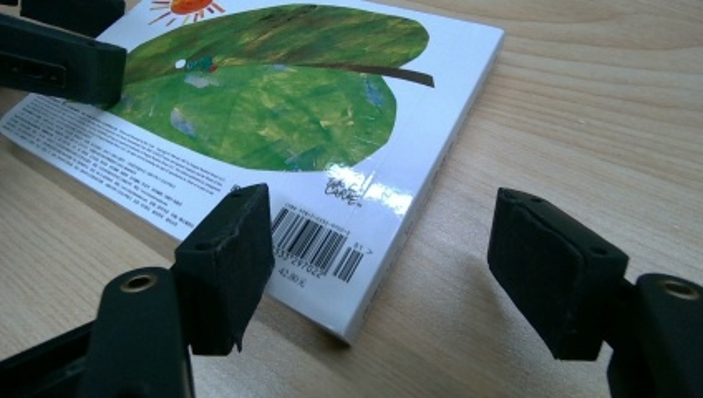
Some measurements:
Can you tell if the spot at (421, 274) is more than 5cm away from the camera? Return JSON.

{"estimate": true}

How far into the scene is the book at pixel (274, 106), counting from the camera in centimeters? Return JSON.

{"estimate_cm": 13.2}

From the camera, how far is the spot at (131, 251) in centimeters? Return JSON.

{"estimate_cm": 12.9}

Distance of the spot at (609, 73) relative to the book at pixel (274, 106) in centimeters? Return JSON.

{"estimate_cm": 13.3}

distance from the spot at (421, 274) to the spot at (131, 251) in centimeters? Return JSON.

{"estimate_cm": 10.3}

